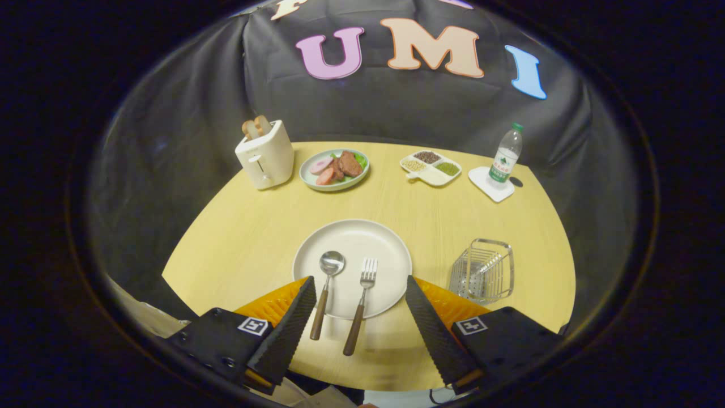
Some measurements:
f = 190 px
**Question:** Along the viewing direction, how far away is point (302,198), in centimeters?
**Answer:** approx. 47.1 cm

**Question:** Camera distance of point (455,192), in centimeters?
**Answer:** approx. 44.7 cm

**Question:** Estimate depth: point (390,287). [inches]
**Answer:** approx. 10.9 in

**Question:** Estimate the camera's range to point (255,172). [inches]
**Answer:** approx. 17.9 in

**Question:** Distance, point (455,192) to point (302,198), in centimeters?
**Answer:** approx. 40.6 cm

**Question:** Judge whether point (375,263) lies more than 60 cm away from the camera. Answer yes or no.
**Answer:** no

